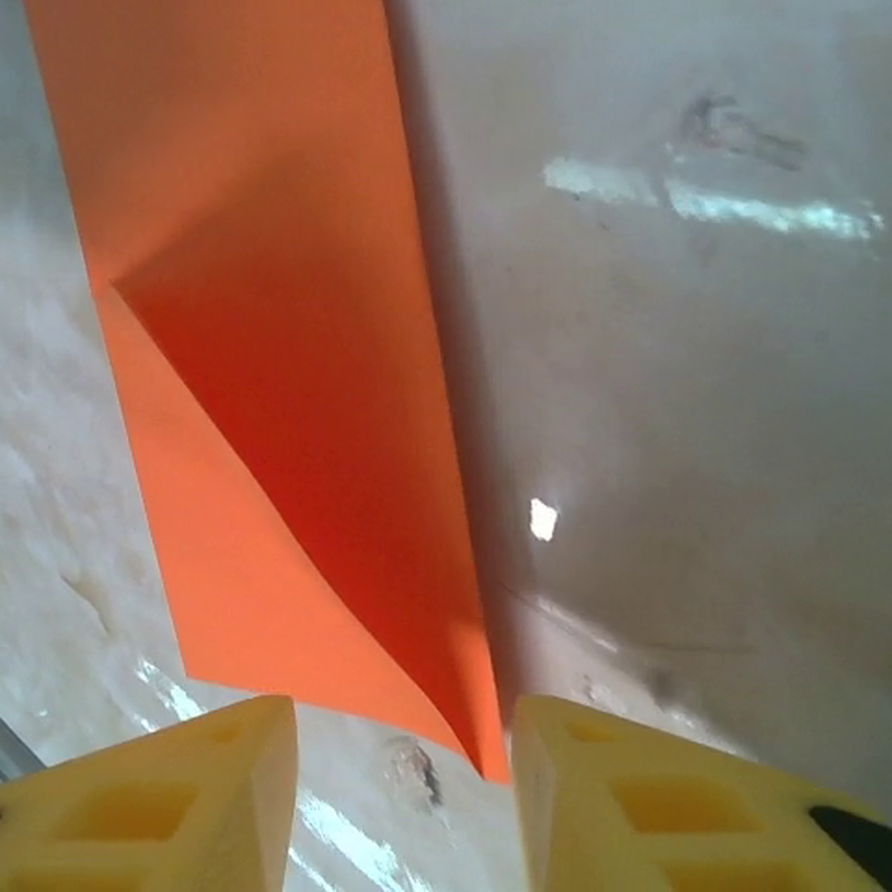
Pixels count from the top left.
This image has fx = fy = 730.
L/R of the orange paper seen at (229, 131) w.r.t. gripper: left
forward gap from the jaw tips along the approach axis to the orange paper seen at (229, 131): 64 millimeters
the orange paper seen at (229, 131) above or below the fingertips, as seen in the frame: above
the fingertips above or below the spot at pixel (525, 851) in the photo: above
